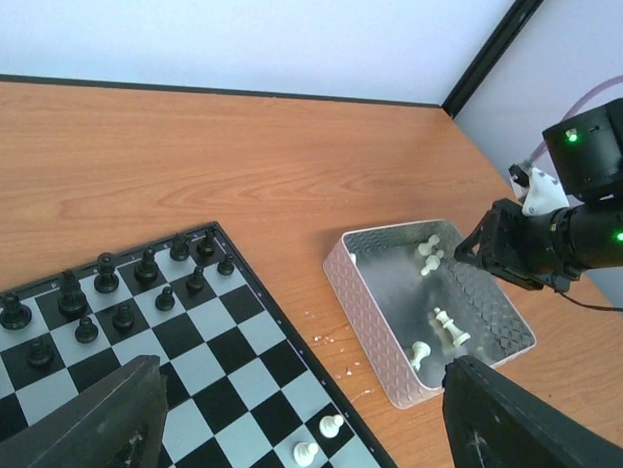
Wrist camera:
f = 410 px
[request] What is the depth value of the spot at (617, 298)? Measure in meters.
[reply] Maybe 0.663 meters.
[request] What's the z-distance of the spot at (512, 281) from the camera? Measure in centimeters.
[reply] 42.4 centimeters, roughly.
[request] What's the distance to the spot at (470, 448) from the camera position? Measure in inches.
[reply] Approximately 3.2 inches.
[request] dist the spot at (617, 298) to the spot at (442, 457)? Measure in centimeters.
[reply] The distance is about 49.0 centimeters.
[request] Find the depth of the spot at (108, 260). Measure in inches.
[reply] It's 11.9 inches away.
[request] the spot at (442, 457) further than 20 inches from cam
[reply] No.
